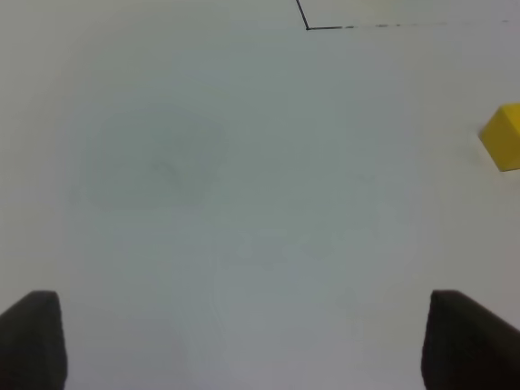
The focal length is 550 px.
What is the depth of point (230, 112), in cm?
44.6
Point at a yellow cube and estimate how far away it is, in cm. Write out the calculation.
Position in the image: (505, 136)
Edge pixels: (499, 107), (499, 169)
Span in the image = 169 − 107 = 62 px
True span ≈ 4.9 cm
Distance = focal length × true span / span in the image = 550 × 4.9 / 62 = 43.5 cm
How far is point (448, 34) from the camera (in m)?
0.529
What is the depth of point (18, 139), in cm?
40.8
